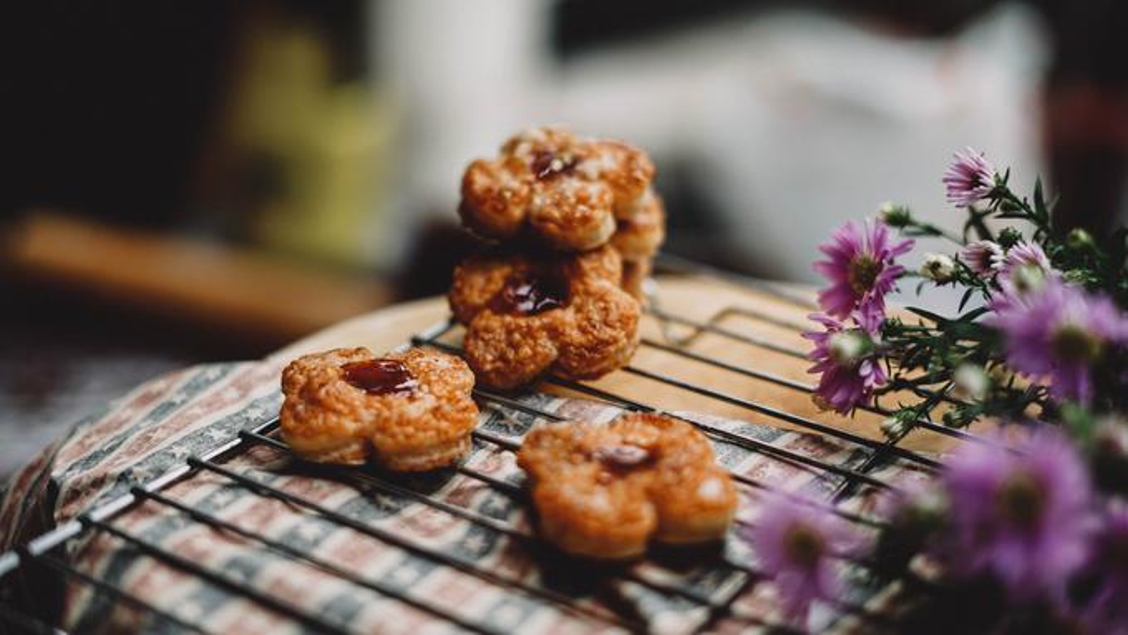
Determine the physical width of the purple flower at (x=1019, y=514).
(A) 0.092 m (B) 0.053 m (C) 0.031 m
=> C
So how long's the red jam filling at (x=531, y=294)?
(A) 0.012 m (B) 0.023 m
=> B
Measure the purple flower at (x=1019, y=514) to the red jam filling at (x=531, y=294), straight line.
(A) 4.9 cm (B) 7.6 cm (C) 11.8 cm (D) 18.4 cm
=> D
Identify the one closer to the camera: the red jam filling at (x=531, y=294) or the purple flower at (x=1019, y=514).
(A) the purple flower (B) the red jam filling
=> A
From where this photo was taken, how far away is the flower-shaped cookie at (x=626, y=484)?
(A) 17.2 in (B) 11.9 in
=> A
